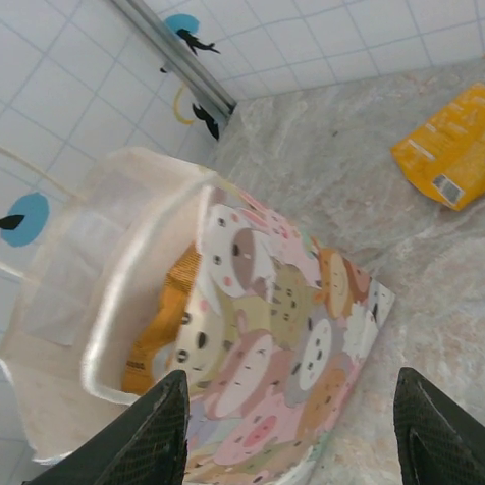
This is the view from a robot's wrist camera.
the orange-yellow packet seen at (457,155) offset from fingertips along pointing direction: 35cm.
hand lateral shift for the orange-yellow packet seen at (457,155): Right 18cm.
